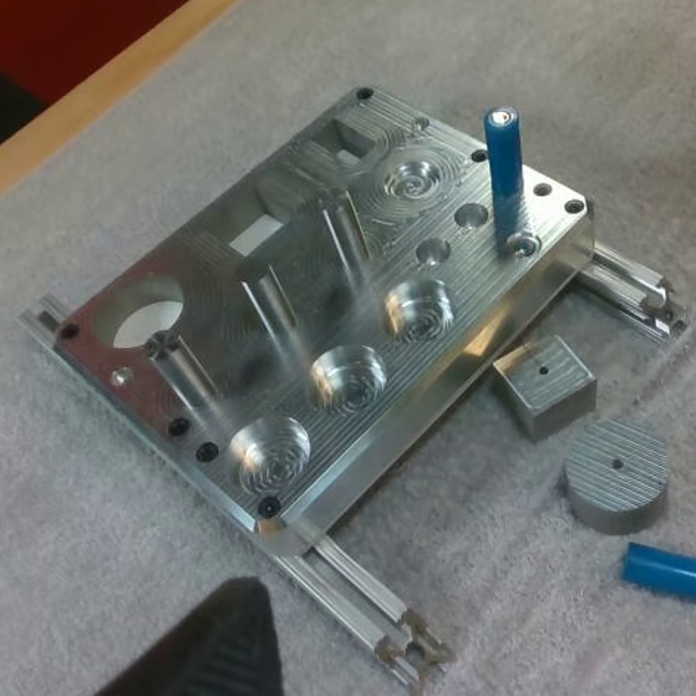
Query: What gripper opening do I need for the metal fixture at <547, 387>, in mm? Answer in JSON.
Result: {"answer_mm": 44}
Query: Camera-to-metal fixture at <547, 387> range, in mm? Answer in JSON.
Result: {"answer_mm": 457}
